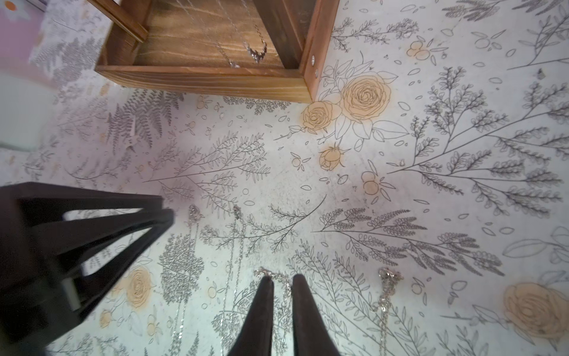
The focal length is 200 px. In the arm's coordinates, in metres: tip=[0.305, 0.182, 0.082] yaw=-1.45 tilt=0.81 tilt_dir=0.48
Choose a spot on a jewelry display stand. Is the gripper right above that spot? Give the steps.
Jewelry display stand: pixel (172, 47)
Spot straight below the gripper: (308, 272)
Offset right in the picture ~ -0.160 m
Offset up in the picture ~ 0.234 m
Picture right, in the arm's axes = (cos(yaw), sin(yaw)) = (cos(-1.45), sin(-1.45)) = (0.121, -0.993)
Picture up, in the arm's axes = (-sin(yaw), cos(yaw)) = (0.993, 0.121)
Move = offset right * picture right + offset up * picture up = -0.160 * (0.121, -0.993) + 0.234 * (0.993, 0.121) = (0.213, 0.187) m
Goal = tip + move = (0.305, 0.182) + (0.213, 0.187) = (0.518, 0.369) m
Distance to move = sqrt(0.213**2 + 0.187**2) = 0.283 m
Lined up (within 0.02 m)? 0.283 >= 0.02, so no
